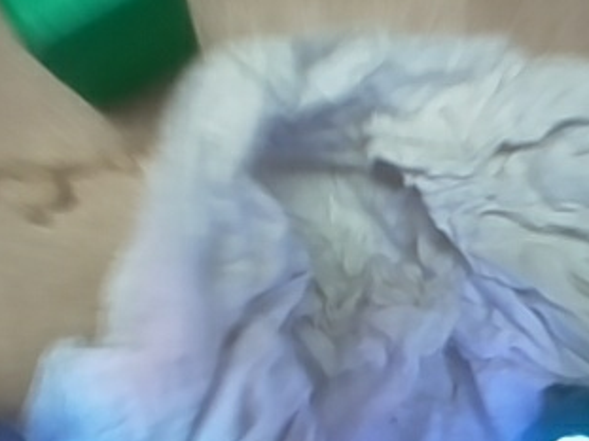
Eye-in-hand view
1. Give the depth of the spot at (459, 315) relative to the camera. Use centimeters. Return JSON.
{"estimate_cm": 7.2}
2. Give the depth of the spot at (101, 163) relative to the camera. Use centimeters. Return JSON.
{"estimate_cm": 7.7}
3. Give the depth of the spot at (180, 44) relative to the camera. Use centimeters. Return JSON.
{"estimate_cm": 7.0}
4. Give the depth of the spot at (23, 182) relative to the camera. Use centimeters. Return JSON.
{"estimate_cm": 7.7}
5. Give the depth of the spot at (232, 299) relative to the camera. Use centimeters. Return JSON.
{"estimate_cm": 6.8}
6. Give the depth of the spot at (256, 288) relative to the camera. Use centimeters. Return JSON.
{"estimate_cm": 6.9}
